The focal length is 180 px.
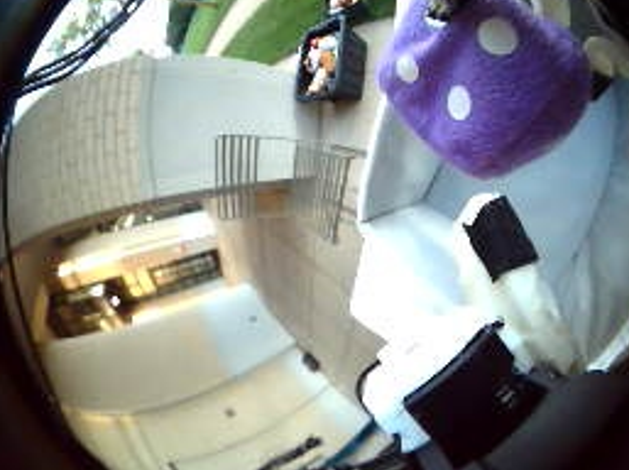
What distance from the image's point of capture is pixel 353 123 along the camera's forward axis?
108.1 centimetres

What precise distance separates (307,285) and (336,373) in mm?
1447

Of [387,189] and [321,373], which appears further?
[321,373]

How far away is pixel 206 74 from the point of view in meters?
0.721

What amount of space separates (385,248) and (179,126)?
3.845 ft

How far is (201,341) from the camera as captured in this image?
3.011 metres

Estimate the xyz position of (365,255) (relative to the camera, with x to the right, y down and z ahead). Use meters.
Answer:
(0.098, 0.042, 0.351)

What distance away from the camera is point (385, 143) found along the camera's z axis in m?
0.118

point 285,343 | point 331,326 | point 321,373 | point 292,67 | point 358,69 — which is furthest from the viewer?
point 285,343

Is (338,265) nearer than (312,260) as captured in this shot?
Yes

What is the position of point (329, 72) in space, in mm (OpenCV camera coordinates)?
(65, -943, 834)

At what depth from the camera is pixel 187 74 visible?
2.158ft

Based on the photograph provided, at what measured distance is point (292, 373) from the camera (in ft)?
8.689

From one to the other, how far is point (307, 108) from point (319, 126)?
0.571 ft

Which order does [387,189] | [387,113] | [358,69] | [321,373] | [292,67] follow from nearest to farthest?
[387,113] → [387,189] → [358,69] → [292,67] → [321,373]

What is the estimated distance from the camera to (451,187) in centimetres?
19.5

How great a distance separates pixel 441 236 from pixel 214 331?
13.698 ft

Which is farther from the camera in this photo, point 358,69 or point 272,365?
point 272,365

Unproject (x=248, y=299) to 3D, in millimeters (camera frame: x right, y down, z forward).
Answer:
(-1455, 1438, 3936)

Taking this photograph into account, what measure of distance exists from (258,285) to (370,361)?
8.594 feet

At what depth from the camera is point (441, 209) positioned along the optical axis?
0.211 meters

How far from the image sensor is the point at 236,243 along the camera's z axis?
13.590ft

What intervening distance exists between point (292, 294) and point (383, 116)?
2618 millimetres
